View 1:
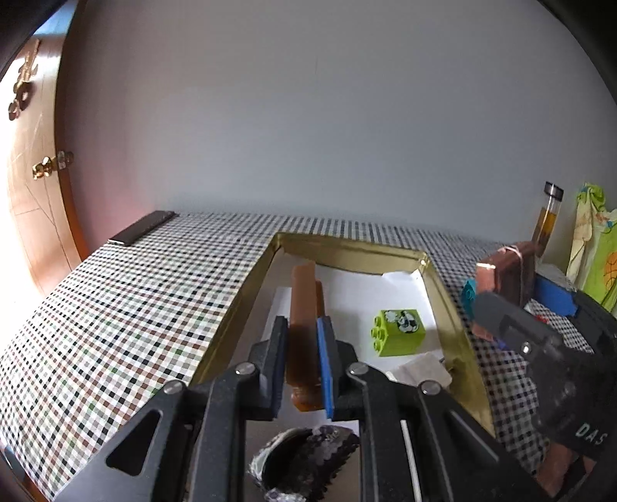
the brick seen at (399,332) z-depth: 0.178 meters
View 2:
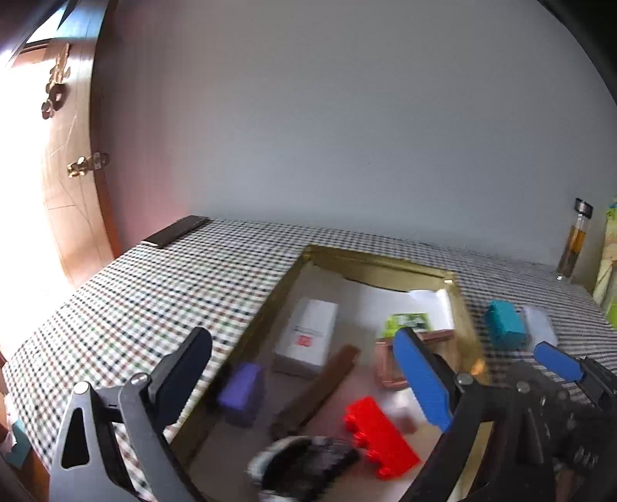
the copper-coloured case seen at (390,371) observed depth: 0.164 meters
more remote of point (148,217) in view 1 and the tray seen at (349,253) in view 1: point (148,217) in view 1
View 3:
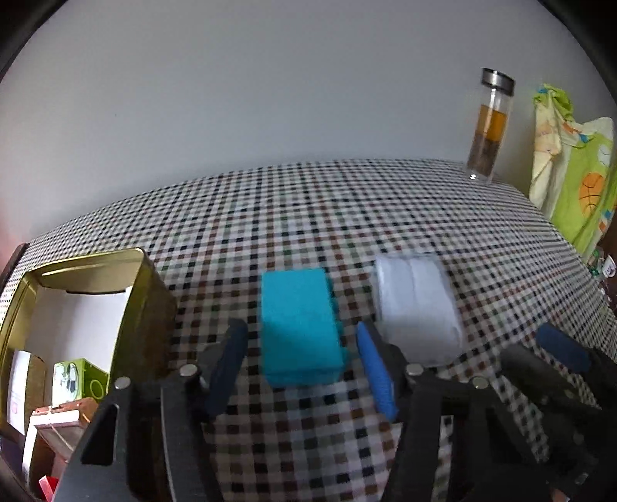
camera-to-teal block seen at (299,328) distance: 0.115 meters
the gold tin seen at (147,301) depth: 0.116 meters
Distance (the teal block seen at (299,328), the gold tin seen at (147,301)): 0.090 meters
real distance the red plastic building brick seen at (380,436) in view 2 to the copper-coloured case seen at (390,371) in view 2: 0.061 meters
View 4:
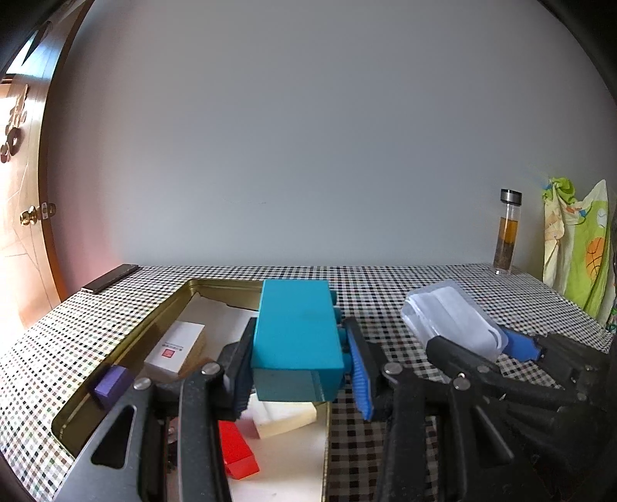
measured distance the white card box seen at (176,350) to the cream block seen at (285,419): 0.126 meters
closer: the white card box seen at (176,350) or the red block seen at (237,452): the red block
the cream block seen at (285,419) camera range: 0.142 meters
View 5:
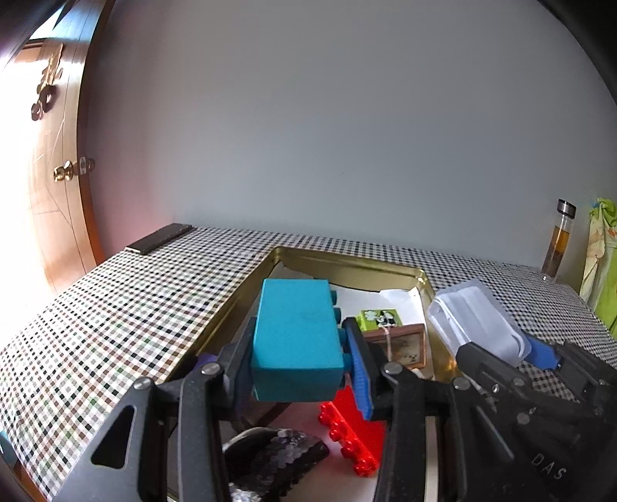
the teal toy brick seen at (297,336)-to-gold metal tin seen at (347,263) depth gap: 0.191 meters
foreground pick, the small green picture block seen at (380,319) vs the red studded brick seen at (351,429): the red studded brick
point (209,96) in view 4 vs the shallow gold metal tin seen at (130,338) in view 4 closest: the shallow gold metal tin seen at (130,338) in view 4
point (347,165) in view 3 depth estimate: 0.317 meters
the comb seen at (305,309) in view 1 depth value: 0.132 meters
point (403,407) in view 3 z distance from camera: 0.061 meters
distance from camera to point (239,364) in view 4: 0.080 meters
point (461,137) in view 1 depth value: 0.356 meters
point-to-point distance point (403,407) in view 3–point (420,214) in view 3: 0.225 meters
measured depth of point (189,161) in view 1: 0.454 meters
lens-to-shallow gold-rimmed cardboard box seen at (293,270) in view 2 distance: 0.262 meters
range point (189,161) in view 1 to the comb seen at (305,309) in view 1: 0.484 meters
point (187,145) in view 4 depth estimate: 0.439 meters
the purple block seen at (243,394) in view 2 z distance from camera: 0.128 meters
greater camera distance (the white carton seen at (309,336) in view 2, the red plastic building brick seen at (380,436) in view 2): the white carton
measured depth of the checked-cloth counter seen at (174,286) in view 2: 0.300 meters
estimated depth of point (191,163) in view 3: 0.297 meters
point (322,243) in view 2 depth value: 0.426 meters
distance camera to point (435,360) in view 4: 0.115 meters
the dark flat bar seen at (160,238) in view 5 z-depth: 0.436 meters
